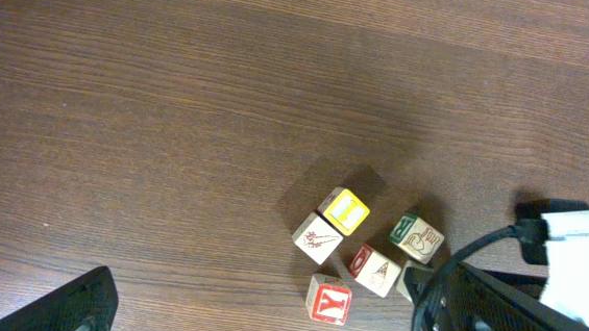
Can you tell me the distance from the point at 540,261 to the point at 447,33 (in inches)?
8.73

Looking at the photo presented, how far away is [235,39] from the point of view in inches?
12.23

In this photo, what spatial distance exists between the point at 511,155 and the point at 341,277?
0.205m

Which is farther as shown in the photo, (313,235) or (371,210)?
(371,210)

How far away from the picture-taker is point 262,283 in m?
0.311

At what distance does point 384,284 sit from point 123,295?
0.231m

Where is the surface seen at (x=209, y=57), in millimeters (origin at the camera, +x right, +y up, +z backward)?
(-79, 99, -308)

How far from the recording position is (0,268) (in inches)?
11.32

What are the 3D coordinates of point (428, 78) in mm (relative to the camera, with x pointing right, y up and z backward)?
(129, 84, -329)

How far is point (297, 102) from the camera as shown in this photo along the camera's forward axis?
1.036 ft

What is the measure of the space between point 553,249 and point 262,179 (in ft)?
0.715

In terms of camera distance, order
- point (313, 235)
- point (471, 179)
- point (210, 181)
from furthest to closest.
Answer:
point (471, 179), point (210, 181), point (313, 235)

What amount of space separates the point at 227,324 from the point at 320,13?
0.992 ft

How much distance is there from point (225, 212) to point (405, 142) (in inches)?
7.14

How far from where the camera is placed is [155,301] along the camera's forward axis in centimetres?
30.1

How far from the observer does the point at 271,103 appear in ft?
1.028

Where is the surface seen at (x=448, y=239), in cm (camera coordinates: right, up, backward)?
(14.8, -7.2, -32.9)

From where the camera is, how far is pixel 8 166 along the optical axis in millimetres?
289

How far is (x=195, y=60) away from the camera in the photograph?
0.307 m

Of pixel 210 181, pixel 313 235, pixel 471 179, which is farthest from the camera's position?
pixel 471 179

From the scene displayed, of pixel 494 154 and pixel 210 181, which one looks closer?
pixel 210 181

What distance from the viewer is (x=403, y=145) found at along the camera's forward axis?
1.067 feet

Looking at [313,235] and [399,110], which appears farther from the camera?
[399,110]
